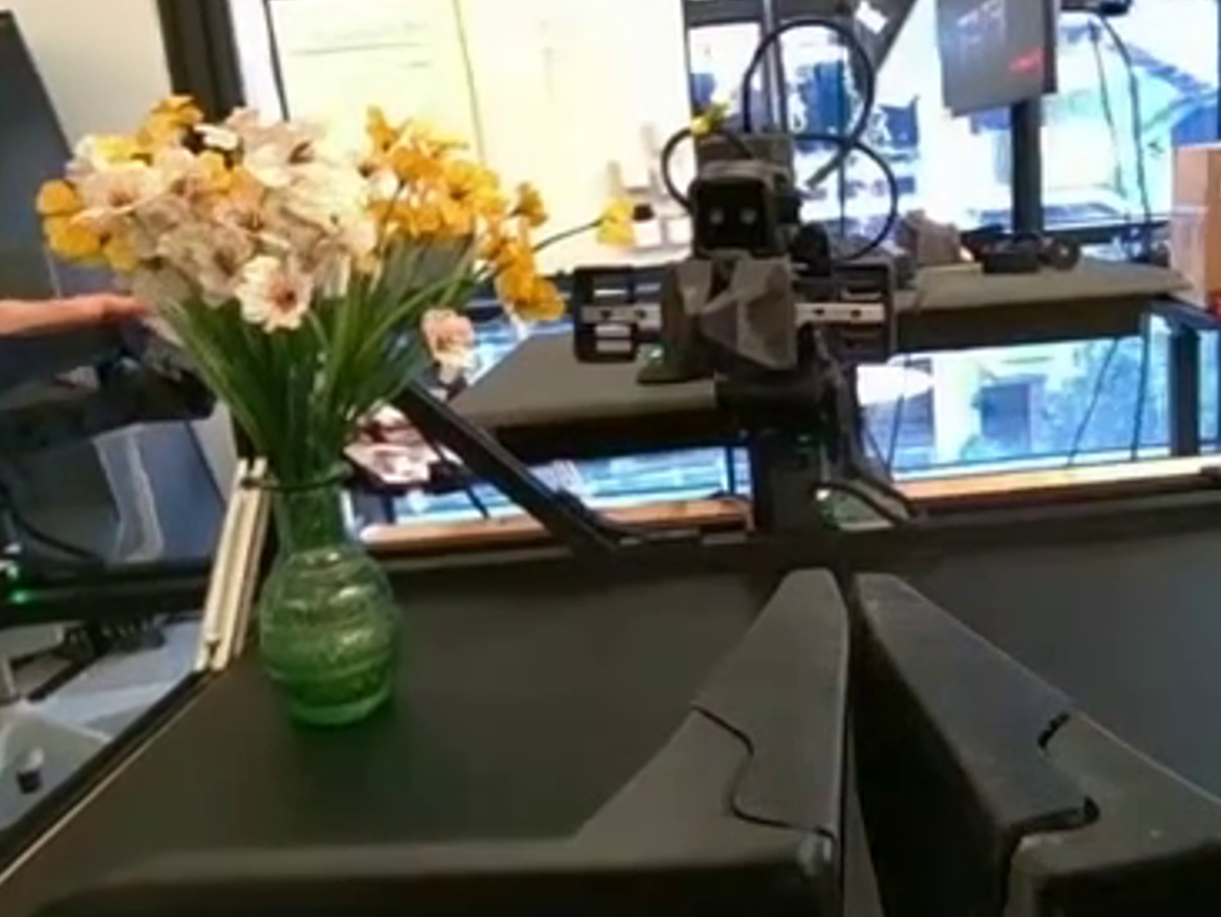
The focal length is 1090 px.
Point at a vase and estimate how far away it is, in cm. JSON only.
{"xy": [325, 611], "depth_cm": 57.2}
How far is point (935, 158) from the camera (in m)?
3.422
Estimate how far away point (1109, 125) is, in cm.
358.1
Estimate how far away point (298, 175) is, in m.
0.459
